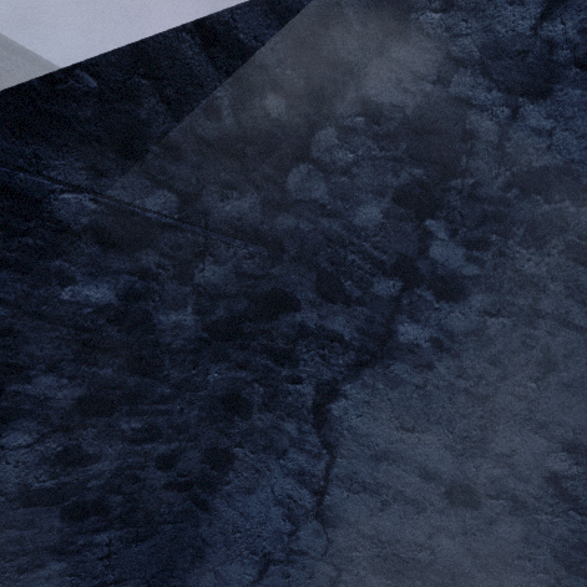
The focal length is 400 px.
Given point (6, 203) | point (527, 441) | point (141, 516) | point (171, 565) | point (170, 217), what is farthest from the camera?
point (171, 565)

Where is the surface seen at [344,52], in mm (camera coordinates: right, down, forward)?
(218, -989, 1763)

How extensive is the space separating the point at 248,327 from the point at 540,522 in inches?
72.5

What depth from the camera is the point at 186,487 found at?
222cm

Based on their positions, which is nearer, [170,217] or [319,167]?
[170,217]

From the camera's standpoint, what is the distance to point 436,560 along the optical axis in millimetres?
2050

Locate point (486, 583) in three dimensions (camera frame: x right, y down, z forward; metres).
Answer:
(1.07, 1.61, 2.01)

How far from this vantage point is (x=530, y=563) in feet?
6.40

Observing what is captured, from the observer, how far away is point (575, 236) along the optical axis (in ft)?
5.80

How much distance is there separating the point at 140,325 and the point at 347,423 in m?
1.14

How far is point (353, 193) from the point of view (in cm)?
192

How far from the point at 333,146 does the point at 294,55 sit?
0.39 metres

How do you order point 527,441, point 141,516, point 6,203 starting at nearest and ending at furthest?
1. point 6,203
2. point 527,441
3. point 141,516

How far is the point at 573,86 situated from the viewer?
5.61 feet

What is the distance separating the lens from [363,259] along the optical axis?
194cm

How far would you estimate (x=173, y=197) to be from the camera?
1.71m

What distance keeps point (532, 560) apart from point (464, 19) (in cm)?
264

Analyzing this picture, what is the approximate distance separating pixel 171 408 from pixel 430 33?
2.07 metres

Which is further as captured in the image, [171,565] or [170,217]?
[171,565]

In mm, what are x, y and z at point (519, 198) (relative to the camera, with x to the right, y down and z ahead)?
(1017, -417, 1793)

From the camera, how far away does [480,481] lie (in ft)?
6.44

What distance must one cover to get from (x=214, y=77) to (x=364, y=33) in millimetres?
671

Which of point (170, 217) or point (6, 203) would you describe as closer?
point (6, 203)
